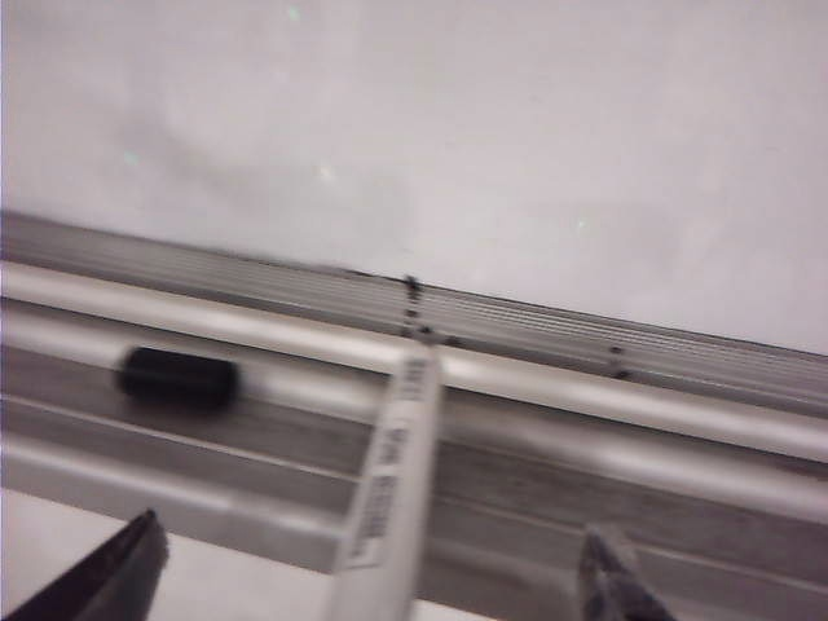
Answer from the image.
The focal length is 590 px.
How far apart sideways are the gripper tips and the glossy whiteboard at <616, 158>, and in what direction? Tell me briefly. 5.8 cm right, approximately.
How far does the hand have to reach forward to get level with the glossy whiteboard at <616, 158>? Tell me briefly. Still 9.0 cm.
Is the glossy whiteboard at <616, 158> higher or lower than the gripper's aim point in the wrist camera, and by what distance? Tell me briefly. Jog 3.5 cm up.
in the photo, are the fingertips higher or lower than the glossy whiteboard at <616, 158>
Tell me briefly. In the photo, the fingertips appear lower than the glossy whiteboard at <616, 158>.
